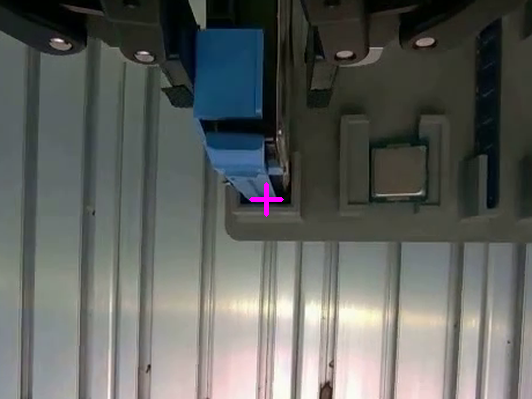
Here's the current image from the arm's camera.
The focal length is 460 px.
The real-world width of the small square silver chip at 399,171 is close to 32 mm.
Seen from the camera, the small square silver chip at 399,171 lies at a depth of 275 mm.
